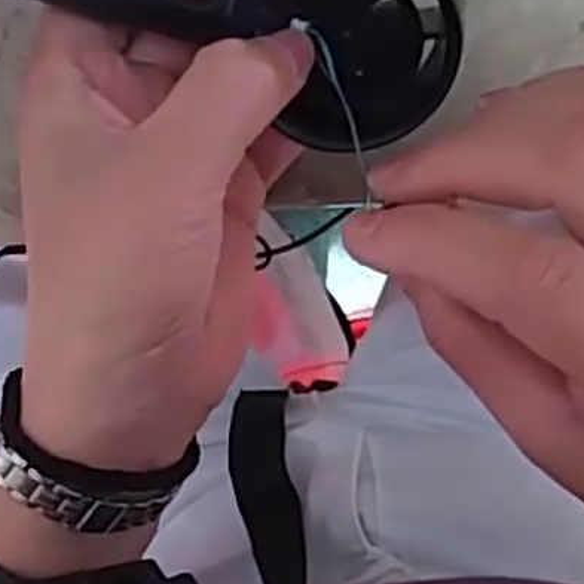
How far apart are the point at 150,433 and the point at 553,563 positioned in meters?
0.19

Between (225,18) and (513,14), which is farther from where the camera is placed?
(513,14)

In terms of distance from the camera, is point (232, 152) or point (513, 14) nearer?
point (232, 152)

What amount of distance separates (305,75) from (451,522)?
0.21 meters

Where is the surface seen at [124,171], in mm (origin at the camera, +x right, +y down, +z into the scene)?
(-42, -30, 240)

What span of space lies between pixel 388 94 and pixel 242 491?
179 mm

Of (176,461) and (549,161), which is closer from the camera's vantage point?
(549,161)

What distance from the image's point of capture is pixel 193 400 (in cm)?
27.2

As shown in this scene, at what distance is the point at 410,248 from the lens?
0.728ft

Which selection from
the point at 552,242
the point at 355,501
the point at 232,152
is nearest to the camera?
the point at 552,242

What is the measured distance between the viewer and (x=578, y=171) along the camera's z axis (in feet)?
0.68

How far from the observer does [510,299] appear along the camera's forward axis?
0.675ft

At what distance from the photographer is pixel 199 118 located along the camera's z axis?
0.774 feet

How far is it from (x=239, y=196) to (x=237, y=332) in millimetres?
45

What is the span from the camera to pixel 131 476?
0.28 meters

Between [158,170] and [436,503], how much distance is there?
21.4 centimetres

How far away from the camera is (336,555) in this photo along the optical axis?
1.209 feet

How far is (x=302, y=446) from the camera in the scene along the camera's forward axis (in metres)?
0.40

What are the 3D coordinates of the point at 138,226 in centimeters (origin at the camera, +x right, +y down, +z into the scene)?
(-3.8, -1.6, 24.0)

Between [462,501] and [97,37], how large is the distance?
232mm

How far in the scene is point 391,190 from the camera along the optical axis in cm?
23.9

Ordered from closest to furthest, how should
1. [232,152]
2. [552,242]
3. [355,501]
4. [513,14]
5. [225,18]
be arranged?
[552,242]
[232,152]
[225,18]
[513,14]
[355,501]

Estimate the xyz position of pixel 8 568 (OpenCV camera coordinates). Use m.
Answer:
(-0.082, 0.080, 0.269)
